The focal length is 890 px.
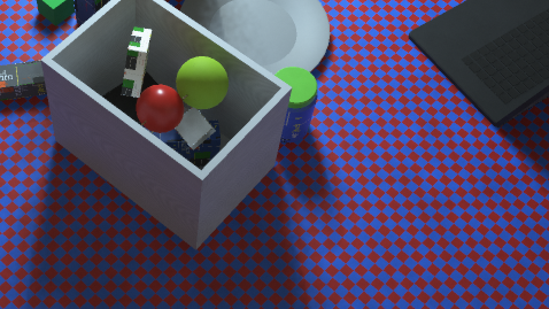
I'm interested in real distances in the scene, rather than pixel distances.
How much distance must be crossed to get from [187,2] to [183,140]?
1.119 feet

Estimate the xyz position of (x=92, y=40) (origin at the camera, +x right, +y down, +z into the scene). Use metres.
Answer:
(-0.273, -0.171, 1.324)

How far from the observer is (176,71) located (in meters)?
1.434

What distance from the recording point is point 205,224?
1325 millimetres

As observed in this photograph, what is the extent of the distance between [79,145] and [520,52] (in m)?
0.793

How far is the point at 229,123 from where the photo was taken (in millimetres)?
1440

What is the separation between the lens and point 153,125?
4.220 feet

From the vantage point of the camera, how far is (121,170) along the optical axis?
1344mm

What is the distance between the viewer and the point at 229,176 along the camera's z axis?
1.278 metres

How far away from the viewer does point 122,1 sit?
1331 millimetres

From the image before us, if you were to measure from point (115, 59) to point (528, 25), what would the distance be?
0.752 m

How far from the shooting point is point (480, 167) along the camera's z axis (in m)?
1.507

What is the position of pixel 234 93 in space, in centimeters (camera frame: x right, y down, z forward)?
(-6.1, -9.3, 136.5)
